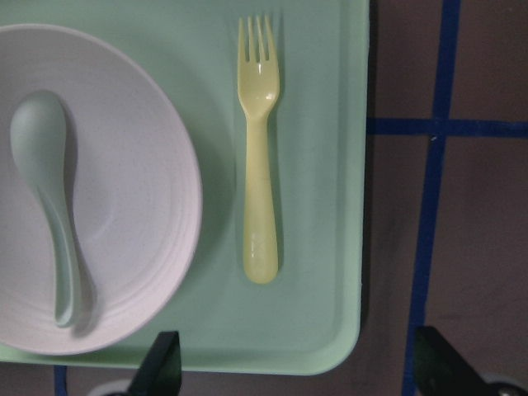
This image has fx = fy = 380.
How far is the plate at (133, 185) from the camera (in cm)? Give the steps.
Actual size ≈ 17.4 cm
Edge pixels: (101, 40), (101, 347)
Apparent size = 347 - 40 = 307 px
Distance = focal length × actual size / apparent size = 380 × 17.4 / 307 = 21.5 cm
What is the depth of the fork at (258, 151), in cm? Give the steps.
Actual size ≈ 15.9 cm
Edge pixels: (258, 17), (258, 283)
Apparent size = 283 - 17 = 266 px
Distance = focal length × actual size / apparent size = 380 × 15.9 / 266 = 22.7 cm
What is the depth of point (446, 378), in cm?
11.8
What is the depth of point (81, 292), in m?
0.242
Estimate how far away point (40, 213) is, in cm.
24.7
